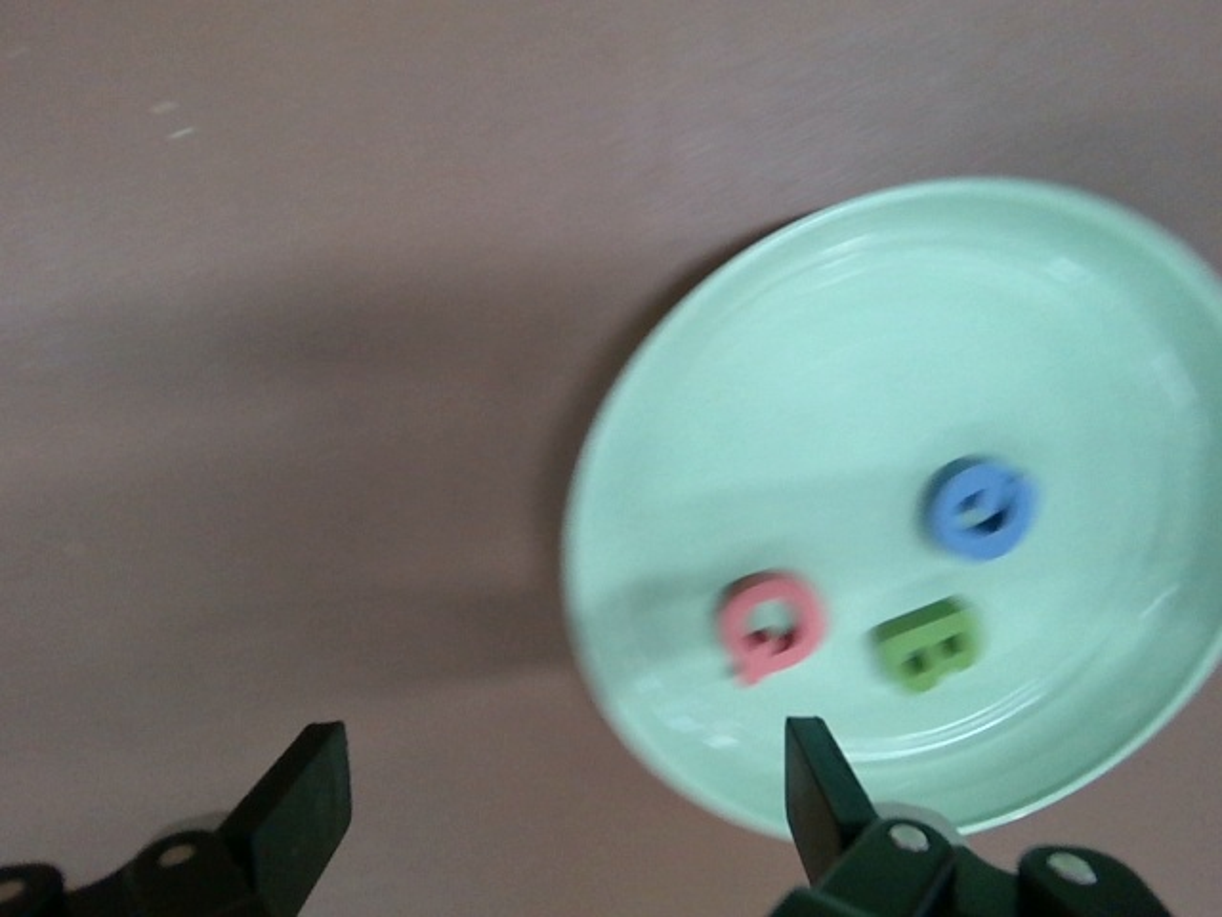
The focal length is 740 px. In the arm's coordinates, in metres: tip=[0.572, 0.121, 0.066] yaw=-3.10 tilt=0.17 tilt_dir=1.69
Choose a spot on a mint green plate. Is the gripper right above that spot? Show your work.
Mint green plate: at (923, 325)
Spot straight below the gripper: (572, 634)
Offset right in the picture ~ 0.101 m
Offset up in the picture ~ 0.081 m
Picture right, in the arm's axes = (cos(yaw), sin(yaw)) = (cos(-3.10), sin(-3.10)) = (-0.999, -0.042)
Picture up, in the arm's axes = (-sin(yaw), cos(yaw)) = (0.042, -0.999)
Move = offset right * picture right + offset up * picture up = 0.101 * (-0.999, -0.042) + 0.081 * (0.042, -0.999) = (-0.097, -0.085) m
Target = tip + move = (0.572, 0.121) + (-0.097, -0.085) = (0.475, 0.036) m
Length of the move = sqrt((-0.097)**2 + (-0.085)**2) = 0.129 m
Lined up (within 0.02 m)? 0.129 >= 0.02, so no
